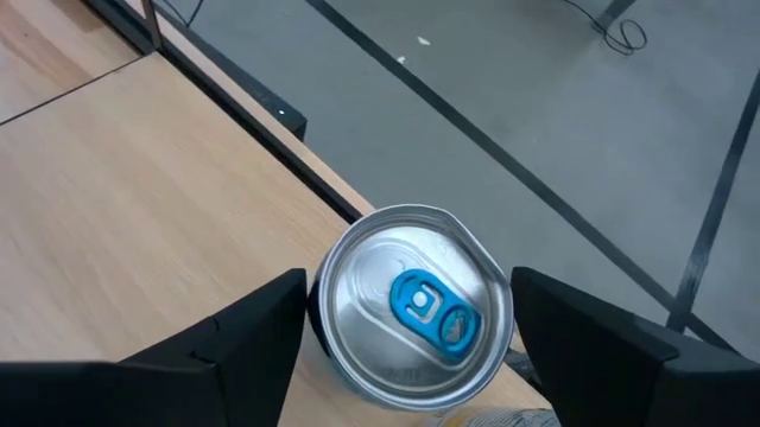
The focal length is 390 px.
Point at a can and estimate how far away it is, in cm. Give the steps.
Position in the image: (410, 295)
Endpoints: (345, 232), (478, 391)
Span in the image = sqrt((478 - 345)**2 + (391 - 232)**2) = 207 px
True span ~ 5.6 cm
Depth = focal length * true span / span in the image = 390 * 5.6 / 207 = 10.6 cm
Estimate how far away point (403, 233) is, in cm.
11.4
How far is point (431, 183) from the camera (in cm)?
139.1
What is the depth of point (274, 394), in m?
0.083
